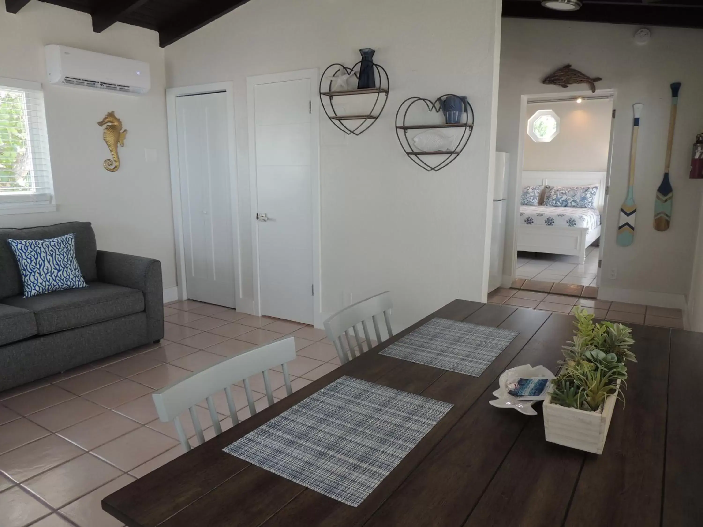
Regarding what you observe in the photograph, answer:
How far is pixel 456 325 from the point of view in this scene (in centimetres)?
206

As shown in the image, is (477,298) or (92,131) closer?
(477,298)

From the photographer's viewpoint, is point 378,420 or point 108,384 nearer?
point 378,420

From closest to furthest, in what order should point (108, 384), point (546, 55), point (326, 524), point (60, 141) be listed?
point (326, 524), point (108, 384), point (60, 141), point (546, 55)

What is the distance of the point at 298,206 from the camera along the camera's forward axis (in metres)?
4.22

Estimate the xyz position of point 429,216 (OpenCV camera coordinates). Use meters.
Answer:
(0.56, -0.33, 3.62)

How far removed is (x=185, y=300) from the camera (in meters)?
5.19

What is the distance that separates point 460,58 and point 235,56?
2.03 metres

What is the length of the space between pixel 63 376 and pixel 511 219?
444cm

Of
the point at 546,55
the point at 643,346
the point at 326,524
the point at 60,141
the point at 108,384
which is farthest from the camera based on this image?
the point at 546,55

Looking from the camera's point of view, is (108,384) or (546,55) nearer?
(108,384)

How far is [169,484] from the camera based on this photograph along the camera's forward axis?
105cm

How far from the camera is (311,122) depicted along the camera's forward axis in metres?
4.02

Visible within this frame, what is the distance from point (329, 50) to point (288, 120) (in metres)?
0.64

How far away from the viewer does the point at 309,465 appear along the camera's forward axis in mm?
1124

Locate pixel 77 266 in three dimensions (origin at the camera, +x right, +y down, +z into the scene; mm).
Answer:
(-2023, 25, 3773)

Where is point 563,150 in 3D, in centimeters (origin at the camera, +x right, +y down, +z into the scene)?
(360, -191, 867)

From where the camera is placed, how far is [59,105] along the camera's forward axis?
4062 mm

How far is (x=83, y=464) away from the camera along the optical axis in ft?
7.81

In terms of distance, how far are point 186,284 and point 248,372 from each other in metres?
3.92

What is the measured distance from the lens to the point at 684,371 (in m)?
1.59

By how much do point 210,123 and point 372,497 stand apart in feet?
13.9

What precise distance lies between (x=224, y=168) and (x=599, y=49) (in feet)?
12.0
